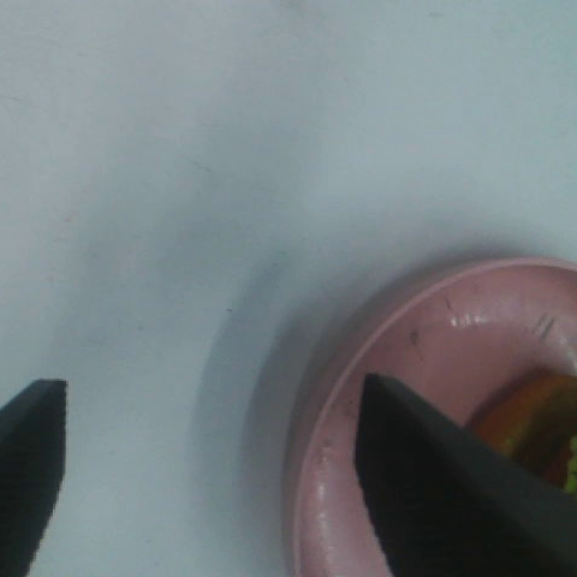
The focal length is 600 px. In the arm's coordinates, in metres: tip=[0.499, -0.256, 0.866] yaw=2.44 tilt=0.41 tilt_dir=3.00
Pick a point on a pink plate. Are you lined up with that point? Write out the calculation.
Pink plate: pixel (483, 325)
Spot straight below the gripper: (105, 308)
Error right in the picture ≈ 0.165 m
Error up in the picture ≈ -0.016 m
Picture right, in the arm's axes = (cos(yaw), sin(yaw)) = (cos(2.44), sin(2.44)) = (-0.764, 0.645)
Picture up, in the arm's axes = (-sin(yaw), cos(yaw)) = (-0.645, -0.764)
Move = error right × picture right + error up × picture up = 0.165 × (-0.764, 0.645) + (-0.016) × (-0.645, -0.764) = (-0.116, 0.119) m
New position = tip + move = (0.499, -0.256) + (-0.116, 0.119) = (0.383, -0.137) m
Length of the move = √((-0.116)² + 0.119²) = 0.166 m
Lined up (within 0.02 m)? 0.166 ≥ 0.02, so no
